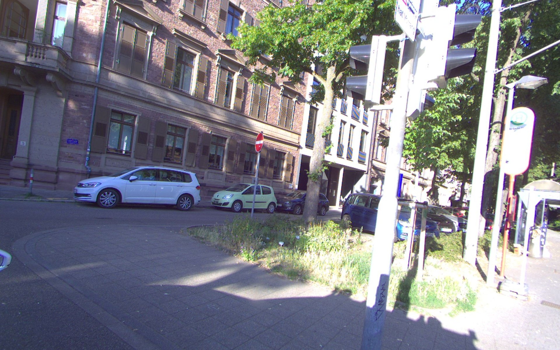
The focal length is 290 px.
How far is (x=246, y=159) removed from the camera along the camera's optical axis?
19.8 metres

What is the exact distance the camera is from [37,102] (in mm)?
12064

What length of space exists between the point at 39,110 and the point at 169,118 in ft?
17.3

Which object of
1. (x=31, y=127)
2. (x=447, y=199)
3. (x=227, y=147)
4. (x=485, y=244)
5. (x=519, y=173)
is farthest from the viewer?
(x=447, y=199)

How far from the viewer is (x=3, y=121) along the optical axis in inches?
510

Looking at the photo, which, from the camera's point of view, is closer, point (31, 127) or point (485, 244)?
point (485, 244)

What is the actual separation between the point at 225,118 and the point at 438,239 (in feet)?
42.6

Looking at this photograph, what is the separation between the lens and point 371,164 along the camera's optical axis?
30.8 m

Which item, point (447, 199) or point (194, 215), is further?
point (447, 199)

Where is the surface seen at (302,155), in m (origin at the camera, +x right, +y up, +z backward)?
(1.75, 2.13, -23.57)

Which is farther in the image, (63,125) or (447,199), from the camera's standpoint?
(447,199)

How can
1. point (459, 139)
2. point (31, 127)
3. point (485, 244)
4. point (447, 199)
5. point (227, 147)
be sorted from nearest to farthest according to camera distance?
point (485, 244) < point (31, 127) < point (459, 139) < point (227, 147) < point (447, 199)

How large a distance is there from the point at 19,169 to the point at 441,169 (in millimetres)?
18906

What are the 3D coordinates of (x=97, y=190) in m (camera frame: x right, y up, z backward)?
(-6.16, -0.24, -9.66)

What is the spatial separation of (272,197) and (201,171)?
177 inches

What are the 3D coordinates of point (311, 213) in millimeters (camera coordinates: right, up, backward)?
(1071, -1044, -10197)

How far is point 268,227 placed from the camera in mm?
8519

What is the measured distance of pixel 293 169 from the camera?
73.2 feet

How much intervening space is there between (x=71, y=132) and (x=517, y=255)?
1875cm

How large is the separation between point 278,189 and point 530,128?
1577cm

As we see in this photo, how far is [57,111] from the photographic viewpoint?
1225cm

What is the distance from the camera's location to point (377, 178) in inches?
1277

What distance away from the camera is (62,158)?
40.8 feet
